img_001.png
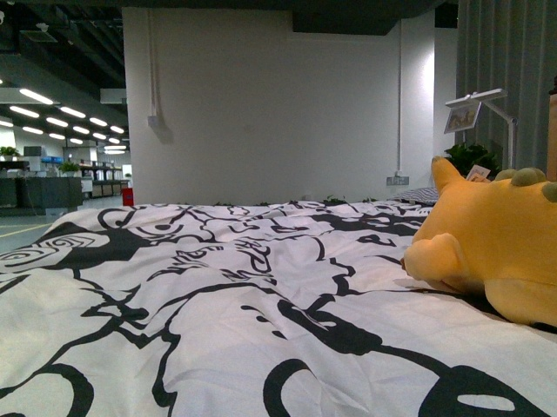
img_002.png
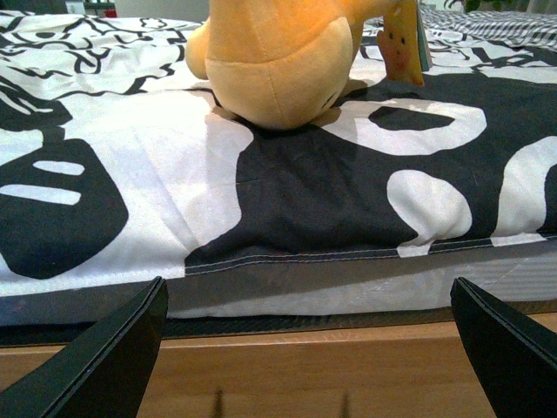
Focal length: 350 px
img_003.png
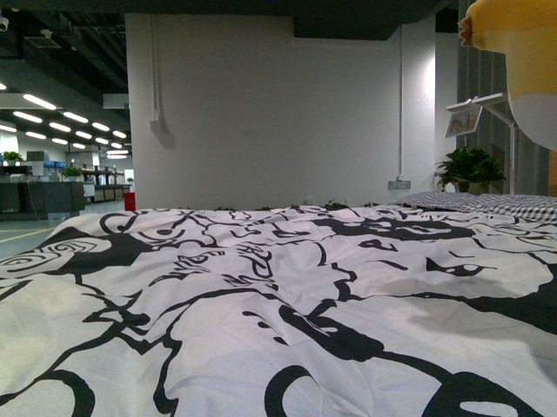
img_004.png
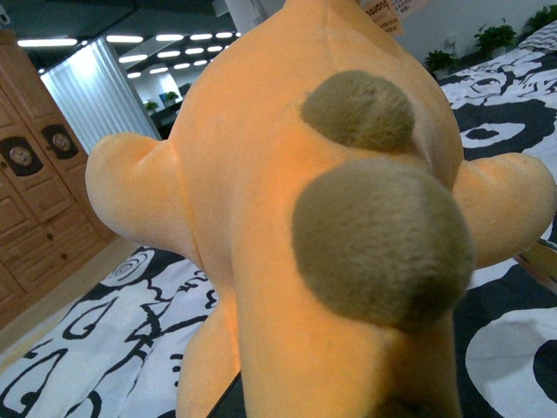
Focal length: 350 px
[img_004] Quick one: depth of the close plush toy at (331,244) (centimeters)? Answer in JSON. {"value_cm": 5.2}
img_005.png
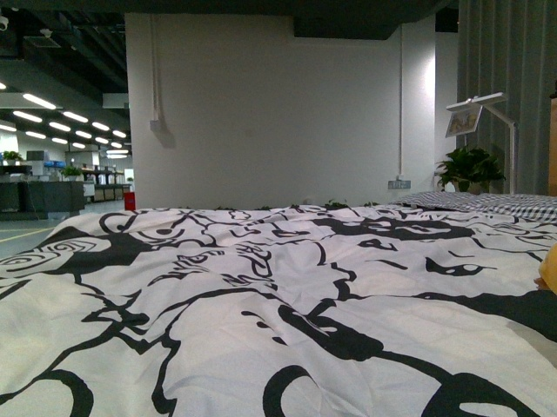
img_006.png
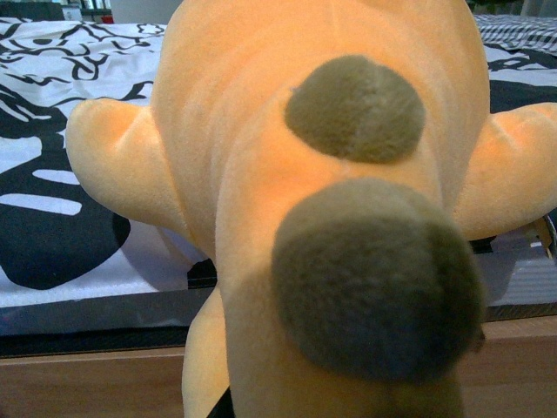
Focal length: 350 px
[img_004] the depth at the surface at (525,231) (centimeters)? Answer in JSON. {"value_cm": 11.4}
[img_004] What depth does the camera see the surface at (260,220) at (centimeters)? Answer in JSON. {"value_cm": 6.4}
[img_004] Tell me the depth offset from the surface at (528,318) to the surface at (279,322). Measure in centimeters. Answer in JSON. {"value_cm": -23.2}
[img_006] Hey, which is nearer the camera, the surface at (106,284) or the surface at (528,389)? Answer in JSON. {"value": "surface at (106,284)"}
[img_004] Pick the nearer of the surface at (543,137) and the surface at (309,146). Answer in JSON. {"value": "surface at (309,146)"}
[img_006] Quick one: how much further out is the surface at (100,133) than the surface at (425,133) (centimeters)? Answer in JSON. {"value_cm": 4.4}
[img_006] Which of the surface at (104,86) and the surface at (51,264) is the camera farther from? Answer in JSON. {"value": "surface at (104,86)"}
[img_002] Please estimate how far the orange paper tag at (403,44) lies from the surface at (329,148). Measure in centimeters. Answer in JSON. {"value_cm": 14.5}
